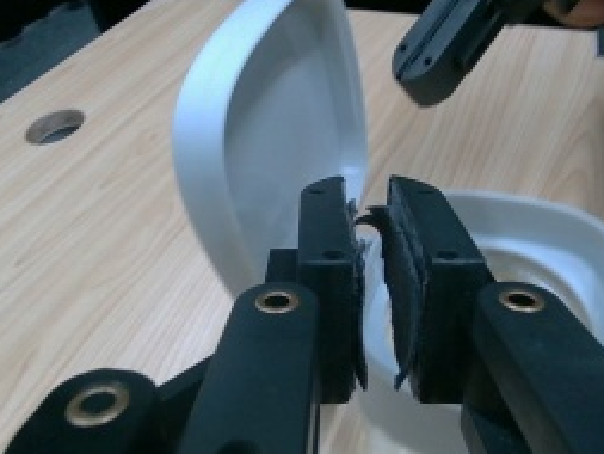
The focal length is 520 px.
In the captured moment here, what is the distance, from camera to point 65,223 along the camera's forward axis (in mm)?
349

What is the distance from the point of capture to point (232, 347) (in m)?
0.07

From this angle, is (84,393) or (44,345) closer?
(84,393)

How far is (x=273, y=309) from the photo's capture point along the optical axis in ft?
0.24

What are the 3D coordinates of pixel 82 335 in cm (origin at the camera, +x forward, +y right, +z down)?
(28.3, -11.8, 5.8)

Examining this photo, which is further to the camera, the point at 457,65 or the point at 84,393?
the point at 457,65

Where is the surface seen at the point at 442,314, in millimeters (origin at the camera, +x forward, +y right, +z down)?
(77, 21, 13)

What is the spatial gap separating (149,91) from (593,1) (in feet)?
1.16

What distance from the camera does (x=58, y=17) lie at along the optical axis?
236.4cm

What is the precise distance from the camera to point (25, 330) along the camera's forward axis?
0.29 metres

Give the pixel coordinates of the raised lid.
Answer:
(270,144)

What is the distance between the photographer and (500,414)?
0.229 ft

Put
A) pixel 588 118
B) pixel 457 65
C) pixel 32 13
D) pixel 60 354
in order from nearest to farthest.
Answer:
pixel 457 65 < pixel 60 354 < pixel 588 118 < pixel 32 13

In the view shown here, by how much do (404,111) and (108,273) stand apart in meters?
0.23

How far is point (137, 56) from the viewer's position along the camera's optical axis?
505 millimetres

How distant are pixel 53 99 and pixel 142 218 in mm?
206

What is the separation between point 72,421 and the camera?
0.06 meters

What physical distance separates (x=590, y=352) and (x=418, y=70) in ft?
0.46
